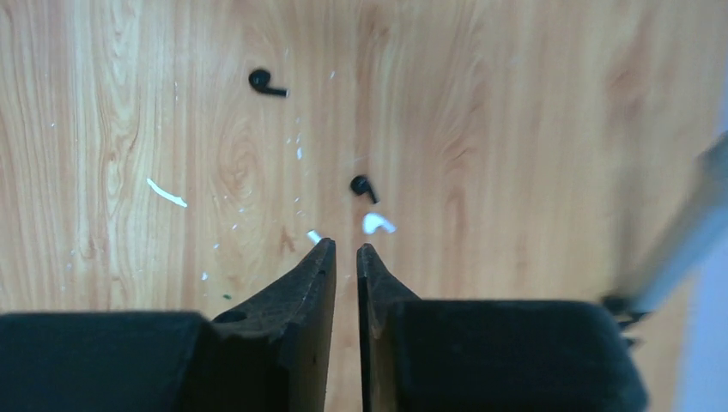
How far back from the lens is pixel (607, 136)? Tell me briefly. Approximately 39.0 cm.
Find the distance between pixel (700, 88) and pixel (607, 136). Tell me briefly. Estimated: 14.1 cm.
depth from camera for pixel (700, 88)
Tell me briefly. Roughly 41.7 cm.
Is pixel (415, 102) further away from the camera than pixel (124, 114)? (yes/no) Yes.
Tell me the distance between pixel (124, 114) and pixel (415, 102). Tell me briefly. About 23.1 cm apart.
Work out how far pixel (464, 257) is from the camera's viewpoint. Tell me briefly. Depth: 36.1 cm.
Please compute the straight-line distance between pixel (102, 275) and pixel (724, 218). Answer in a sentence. I get 48.1 cm.
